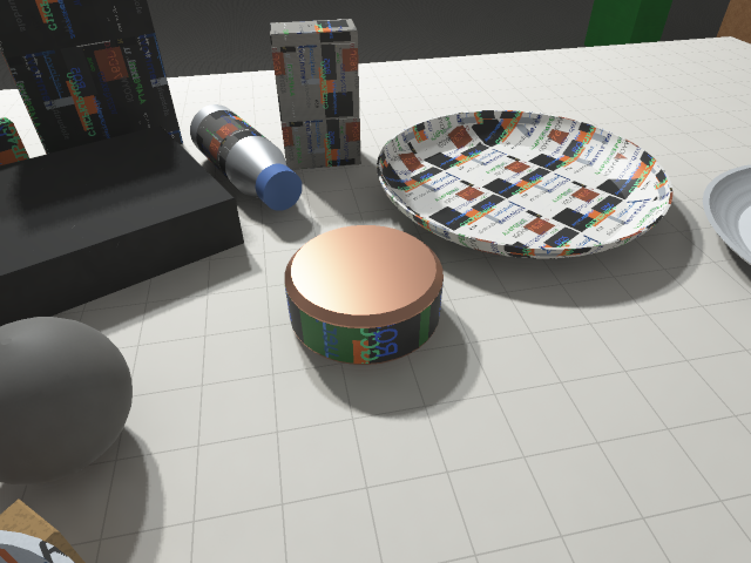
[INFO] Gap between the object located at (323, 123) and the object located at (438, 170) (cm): 2.4
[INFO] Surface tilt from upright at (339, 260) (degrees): 90
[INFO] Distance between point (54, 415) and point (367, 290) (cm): 14.2
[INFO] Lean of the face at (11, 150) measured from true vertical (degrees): 0
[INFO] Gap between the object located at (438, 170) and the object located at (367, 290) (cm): 2.4
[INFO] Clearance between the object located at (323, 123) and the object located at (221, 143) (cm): 1.1
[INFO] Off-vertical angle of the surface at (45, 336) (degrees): 67
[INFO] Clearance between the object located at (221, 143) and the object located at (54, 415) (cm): 15.5
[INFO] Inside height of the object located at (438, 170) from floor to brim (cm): 2.2
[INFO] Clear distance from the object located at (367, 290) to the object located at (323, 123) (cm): 13.8
